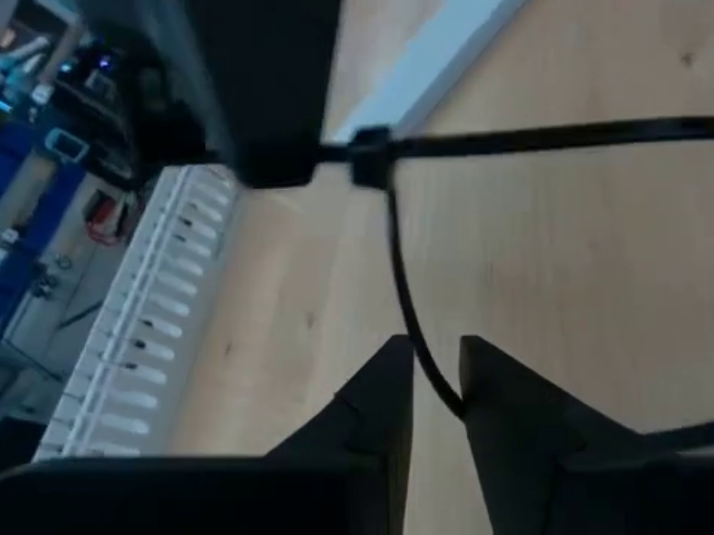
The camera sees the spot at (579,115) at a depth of 0.163 metres.
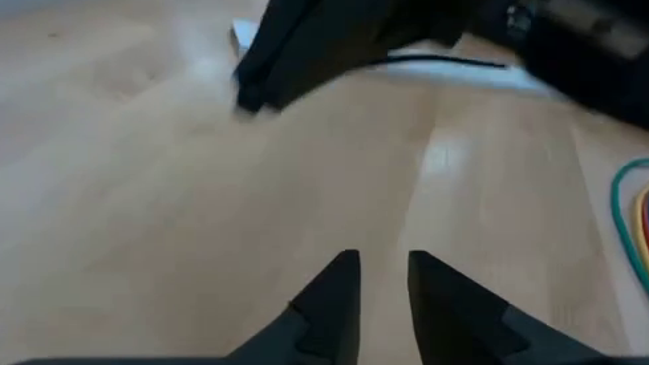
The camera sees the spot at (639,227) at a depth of 0.289 metres.
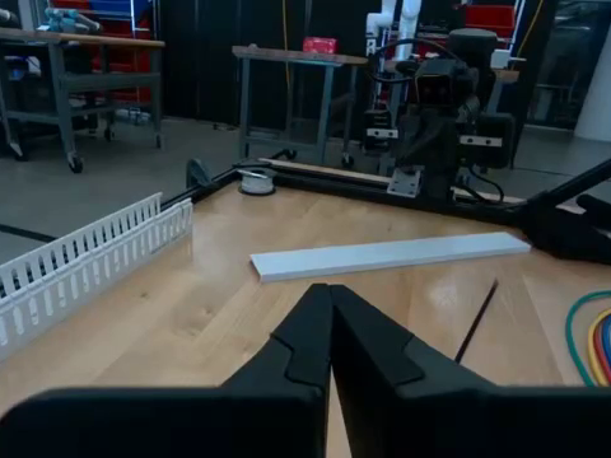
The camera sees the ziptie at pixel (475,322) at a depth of 0.412 metres.
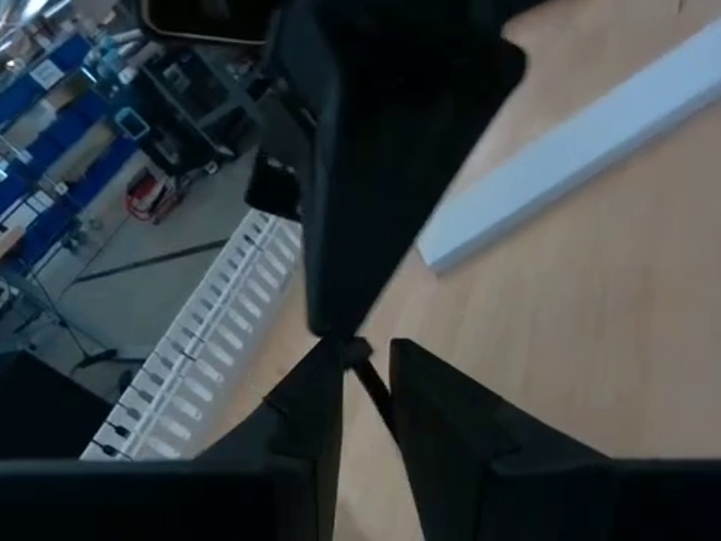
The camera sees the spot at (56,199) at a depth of 3.527 metres.
